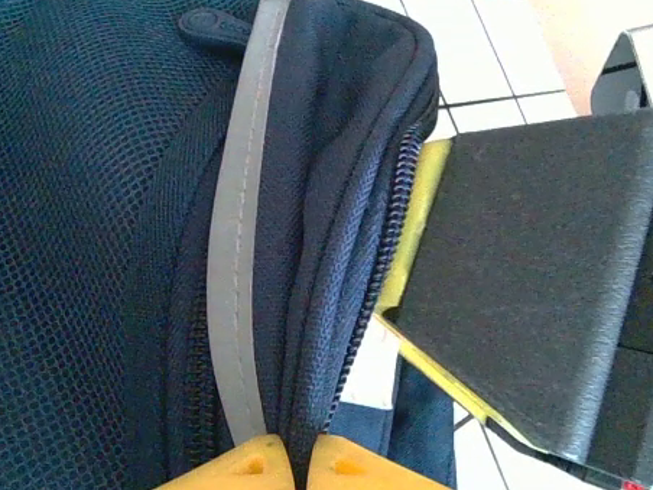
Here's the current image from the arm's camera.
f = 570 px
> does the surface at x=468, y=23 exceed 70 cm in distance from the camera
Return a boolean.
false
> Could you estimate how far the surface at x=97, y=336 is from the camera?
about 12.2 cm
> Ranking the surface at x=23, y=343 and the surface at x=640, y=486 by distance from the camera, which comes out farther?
the surface at x=23, y=343
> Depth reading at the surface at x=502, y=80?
about 50.3 cm
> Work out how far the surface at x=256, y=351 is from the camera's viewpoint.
about 9.8 cm
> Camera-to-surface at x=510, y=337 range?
about 9.6 cm
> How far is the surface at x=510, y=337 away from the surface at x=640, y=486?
about 2.9 cm
